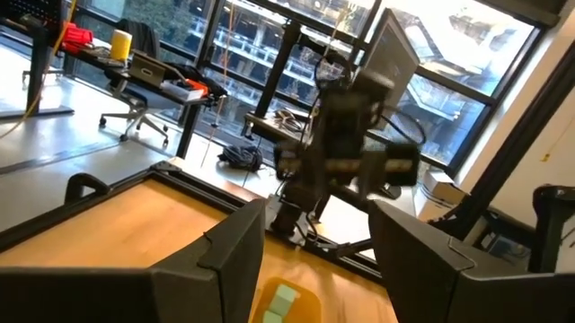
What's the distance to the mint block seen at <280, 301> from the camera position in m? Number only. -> 0.46
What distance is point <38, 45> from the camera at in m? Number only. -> 2.27
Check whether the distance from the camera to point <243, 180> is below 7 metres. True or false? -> True
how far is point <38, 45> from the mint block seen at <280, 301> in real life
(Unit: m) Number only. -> 2.92
